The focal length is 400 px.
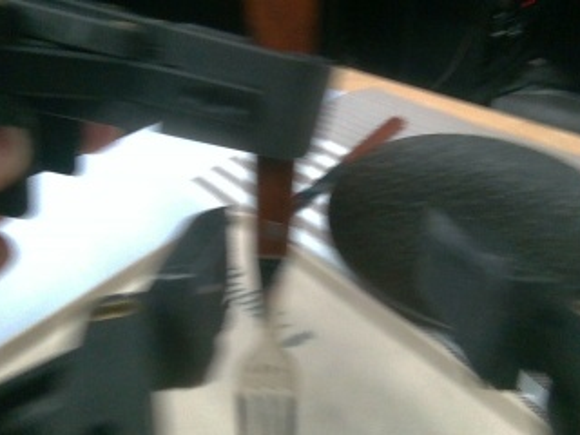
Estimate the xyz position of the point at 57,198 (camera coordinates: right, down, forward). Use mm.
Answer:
(-224, -18, 377)

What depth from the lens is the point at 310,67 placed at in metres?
0.069

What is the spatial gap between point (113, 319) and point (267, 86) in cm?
5.5

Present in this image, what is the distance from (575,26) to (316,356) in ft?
5.937

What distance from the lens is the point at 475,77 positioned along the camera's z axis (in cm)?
148.2

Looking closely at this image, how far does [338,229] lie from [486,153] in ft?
0.525

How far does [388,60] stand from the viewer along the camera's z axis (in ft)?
4.698

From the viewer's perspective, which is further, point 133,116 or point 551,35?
point 551,35

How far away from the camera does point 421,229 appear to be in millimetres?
295

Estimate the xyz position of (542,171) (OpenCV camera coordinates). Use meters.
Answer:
(0.204, -0.037, 0.315)

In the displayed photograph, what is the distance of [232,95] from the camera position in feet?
0.230

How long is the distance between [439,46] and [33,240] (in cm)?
139.4

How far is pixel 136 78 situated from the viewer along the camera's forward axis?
0.067 metres

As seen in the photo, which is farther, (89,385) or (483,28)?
(483,28)

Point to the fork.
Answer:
[267,381]

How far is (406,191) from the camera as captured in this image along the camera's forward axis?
0.326 m

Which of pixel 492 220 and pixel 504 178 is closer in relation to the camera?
pixel 492 220

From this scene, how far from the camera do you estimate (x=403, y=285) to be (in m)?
0.249
